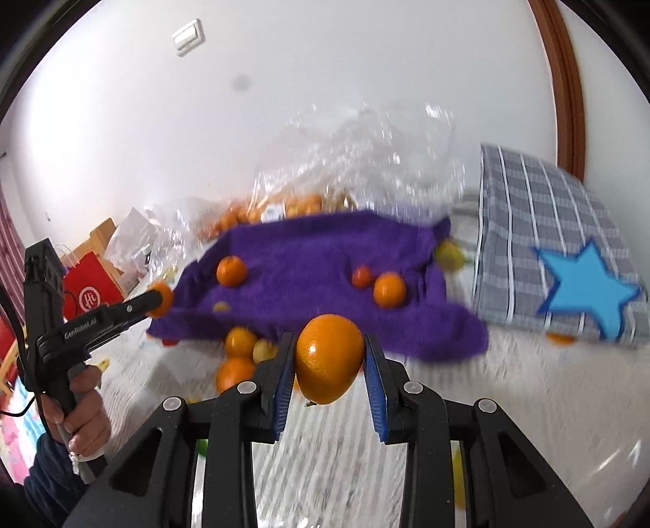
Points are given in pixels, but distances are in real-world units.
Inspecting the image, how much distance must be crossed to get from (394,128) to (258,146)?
346 millimetres

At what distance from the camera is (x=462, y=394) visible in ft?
0.509

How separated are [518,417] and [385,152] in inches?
14.72

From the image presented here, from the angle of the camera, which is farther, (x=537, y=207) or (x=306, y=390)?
(x=537, y=207)

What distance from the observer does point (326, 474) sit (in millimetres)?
132

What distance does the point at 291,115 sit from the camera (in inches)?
17.50

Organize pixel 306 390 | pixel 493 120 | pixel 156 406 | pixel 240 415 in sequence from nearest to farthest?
pixel 240 415 < pixel 306 390 < pixel 156 406 < pixel 493 120

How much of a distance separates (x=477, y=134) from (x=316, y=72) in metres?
0.348

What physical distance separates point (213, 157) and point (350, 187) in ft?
1.280

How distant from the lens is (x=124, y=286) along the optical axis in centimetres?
66.0

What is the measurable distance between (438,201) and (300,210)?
0.241 m

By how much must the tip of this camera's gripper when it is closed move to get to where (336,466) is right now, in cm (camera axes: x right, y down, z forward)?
(0.4, 9.6, 0.7)

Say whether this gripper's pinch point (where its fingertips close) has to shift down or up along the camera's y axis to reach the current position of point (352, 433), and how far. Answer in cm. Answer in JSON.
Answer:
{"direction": "down", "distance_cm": 7.8}

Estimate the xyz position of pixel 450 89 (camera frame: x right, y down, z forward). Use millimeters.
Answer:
(235, -363, 341)

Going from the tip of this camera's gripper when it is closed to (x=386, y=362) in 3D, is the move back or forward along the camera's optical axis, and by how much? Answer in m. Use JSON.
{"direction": "back", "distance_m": 0.040}

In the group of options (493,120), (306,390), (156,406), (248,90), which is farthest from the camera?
(248,90)

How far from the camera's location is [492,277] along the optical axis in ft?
0.686

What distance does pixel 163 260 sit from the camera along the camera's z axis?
1.398 ft

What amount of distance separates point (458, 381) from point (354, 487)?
0.110 meters

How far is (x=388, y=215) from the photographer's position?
32.5cm

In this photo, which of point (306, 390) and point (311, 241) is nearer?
point (306, 390)

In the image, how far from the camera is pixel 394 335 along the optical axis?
19.1 centimetres

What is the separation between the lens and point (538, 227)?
232 millimetres

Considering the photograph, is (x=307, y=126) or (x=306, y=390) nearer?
(x=306, y=390)

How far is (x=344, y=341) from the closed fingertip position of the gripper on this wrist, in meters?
0.026

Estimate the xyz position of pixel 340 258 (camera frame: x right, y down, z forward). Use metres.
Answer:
(0.013, -0.023, 0.318)

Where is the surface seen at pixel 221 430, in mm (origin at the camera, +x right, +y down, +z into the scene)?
(-29, 42, 53)
